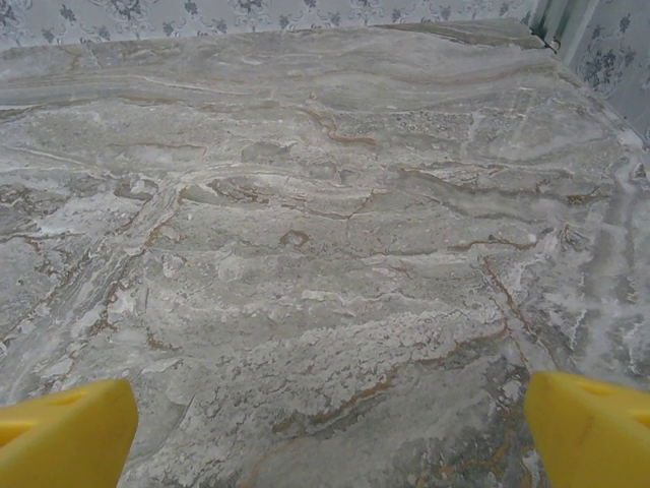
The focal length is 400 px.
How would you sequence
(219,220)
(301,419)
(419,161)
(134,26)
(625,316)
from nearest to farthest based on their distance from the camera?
(301,419) < (625,316) < (219,220) < (419,161) < (134,26)

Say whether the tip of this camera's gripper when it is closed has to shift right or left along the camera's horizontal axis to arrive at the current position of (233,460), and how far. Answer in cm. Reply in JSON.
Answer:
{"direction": "left", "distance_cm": 3.5}

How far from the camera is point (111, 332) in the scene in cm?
17.5

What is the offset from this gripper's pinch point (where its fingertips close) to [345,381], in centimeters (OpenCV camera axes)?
(0.7, 2.0, 6.6)

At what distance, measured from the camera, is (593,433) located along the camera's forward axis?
72mm

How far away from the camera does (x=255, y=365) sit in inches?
6.47

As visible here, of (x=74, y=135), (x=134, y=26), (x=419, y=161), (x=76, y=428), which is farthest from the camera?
(x=134, y=26)

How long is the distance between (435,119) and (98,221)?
224 millimetres

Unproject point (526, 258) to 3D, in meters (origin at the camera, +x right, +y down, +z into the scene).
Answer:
(0.100, 0.007, 0.197)

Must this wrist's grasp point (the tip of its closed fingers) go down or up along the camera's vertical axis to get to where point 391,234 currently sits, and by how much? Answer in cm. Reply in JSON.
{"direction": "up", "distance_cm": 4.1}

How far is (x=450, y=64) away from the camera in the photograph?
1.078 feet

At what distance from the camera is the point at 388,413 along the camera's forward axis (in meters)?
0.15

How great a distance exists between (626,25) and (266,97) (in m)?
0.33

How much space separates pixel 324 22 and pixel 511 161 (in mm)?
264

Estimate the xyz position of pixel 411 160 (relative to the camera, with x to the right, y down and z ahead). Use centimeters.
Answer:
(5.4, -5.3, 24.8)

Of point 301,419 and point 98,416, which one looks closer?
point 98,416

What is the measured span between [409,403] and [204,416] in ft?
0.26

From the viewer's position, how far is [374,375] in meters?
0.16

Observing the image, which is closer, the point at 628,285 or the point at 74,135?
the point at 628,285

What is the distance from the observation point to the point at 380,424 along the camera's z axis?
148 millimetres

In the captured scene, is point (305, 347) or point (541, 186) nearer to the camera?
point (305, 347)

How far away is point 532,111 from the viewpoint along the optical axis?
0.28 metres

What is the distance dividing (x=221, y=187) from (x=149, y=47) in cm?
21.6

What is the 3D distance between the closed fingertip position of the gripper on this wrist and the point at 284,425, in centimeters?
6.6

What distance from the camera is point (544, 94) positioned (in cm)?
29.8

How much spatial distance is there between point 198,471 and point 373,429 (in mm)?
64

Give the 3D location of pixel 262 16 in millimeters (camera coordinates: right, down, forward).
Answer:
(-64, -229, 396)
